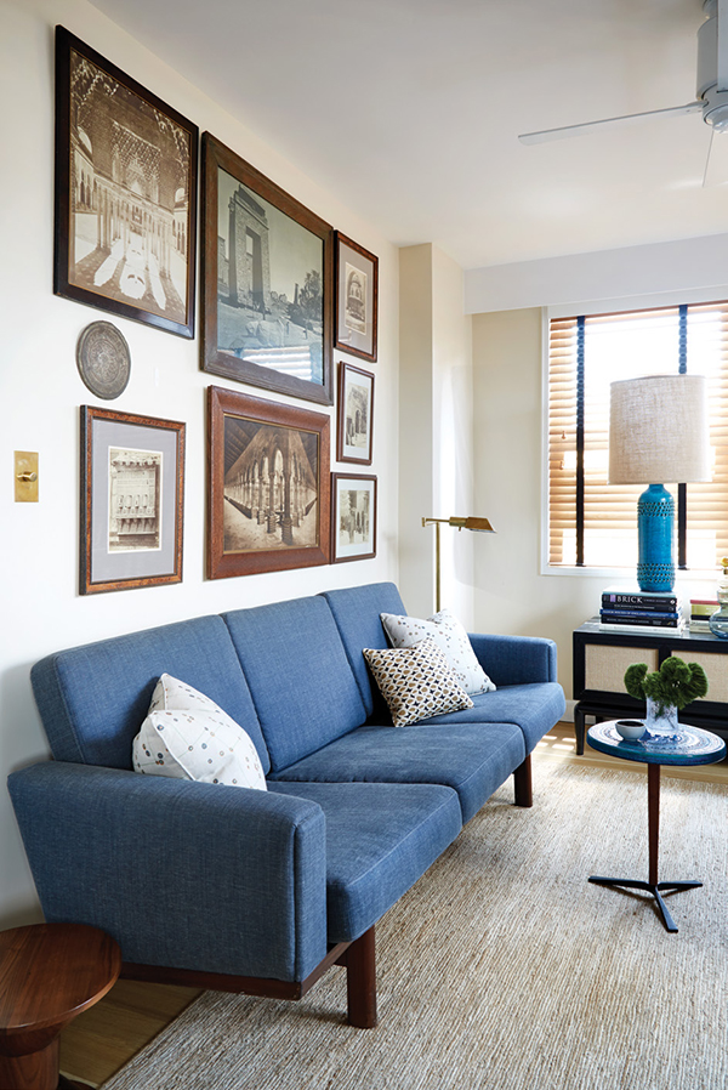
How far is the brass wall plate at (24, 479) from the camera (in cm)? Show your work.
Opposite edges: (26, 451), (26, 502)
Real size ~ 12.8 cm
Size in the image = 502 - 451 = 51 px
Focal length ~ 780 px
Distance from the camera = focal length * real size / size in the image = 780 * 12.8 / 51 = 195.8 cm
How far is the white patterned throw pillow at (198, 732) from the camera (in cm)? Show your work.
Opposite edges: (132, 755), (265, 775)
Real size ~ 31.4 cm
Size in the image = sqrt((265 - 132)**2 + (775 - 755)**2) = 134 px
Distance from the camera = focal length * real size / size in the image = 780 * 31.4 / 134 = 182.8 cm
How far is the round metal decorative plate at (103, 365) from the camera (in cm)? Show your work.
Opposite edges: (103, 320), (103, 399)
Real size ~ 22.2 cm
Size in the image = 399 - 320 = 79 px
Distance from the camera = focal length * real size / size in the image = 780 * 22.2 / 79 = 219.2 cm
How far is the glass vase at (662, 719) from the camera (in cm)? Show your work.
Opposite edges: (651, 698), (651, 736)
Real size ~ 12.0 cm
Size in the image = 736 - 698 = 38 px
Distance from the camera = focal length * real size / size in the image = 780 * 12.0 / 38 = 246.3 cm
